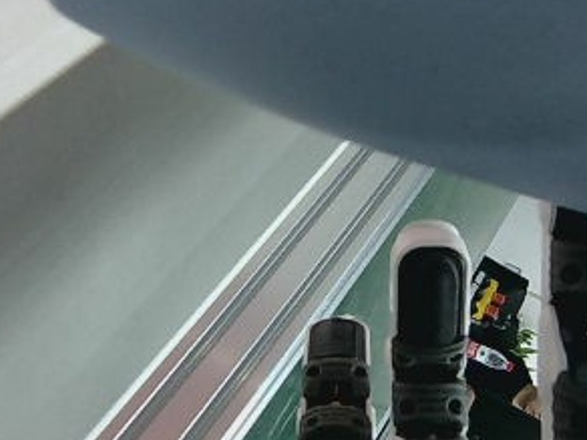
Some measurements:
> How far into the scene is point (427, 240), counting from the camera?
Roughly 22.7cm.
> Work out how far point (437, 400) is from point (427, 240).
Roughly 3.9cm.
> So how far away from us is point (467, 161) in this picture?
Roughly 13.3cm.
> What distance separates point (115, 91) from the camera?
Roughly 56.4cm.
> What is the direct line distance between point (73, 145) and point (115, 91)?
Roughly 4.2cm.
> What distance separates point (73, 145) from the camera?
Roughly 54.9cm.
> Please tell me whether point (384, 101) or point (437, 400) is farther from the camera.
Point (437, 400).
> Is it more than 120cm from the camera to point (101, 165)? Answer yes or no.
No.
